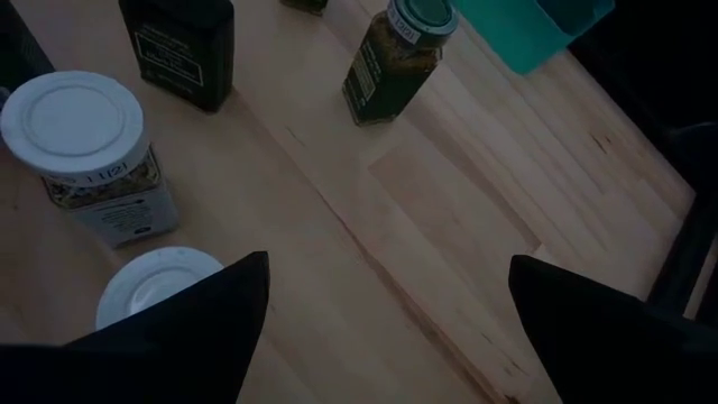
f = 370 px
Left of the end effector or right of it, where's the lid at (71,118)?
left
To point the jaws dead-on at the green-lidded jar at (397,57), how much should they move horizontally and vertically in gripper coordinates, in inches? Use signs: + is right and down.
0.5, -2.4
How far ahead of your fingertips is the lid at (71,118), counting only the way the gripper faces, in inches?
1.7
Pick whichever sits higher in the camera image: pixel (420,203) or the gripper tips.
pixel (420,203)
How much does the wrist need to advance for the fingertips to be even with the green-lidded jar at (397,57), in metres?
0.162
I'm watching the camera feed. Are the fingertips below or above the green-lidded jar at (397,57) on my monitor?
below
